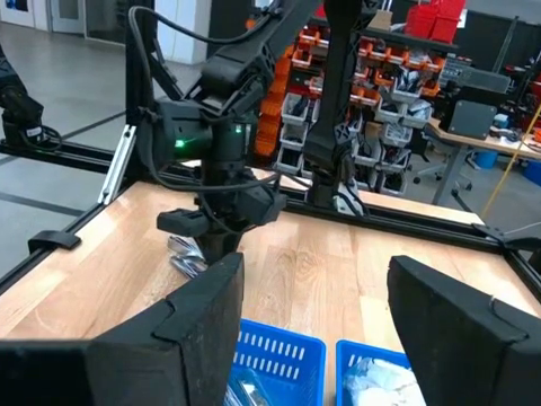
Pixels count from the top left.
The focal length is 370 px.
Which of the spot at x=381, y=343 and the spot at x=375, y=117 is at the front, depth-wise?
the spot at x=381, y=343
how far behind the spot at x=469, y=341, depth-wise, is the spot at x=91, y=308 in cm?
34.4 cm
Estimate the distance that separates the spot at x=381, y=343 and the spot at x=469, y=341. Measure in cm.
40.9 cm
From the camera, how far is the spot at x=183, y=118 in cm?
39.2 cm
